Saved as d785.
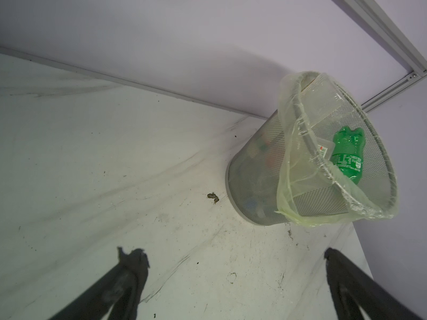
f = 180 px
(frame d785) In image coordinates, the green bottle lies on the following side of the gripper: right.
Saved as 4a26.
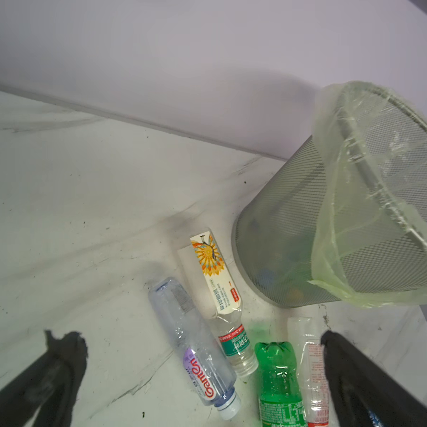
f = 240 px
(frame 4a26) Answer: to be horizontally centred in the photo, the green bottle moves left.
